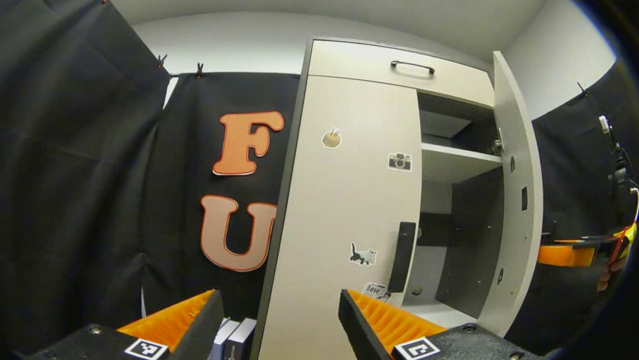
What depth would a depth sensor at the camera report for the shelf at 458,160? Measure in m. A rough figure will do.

0.53

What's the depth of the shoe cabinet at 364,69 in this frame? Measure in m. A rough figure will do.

0.54

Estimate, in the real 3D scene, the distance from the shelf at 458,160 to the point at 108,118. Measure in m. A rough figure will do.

1.14

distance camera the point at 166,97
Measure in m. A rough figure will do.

0.99

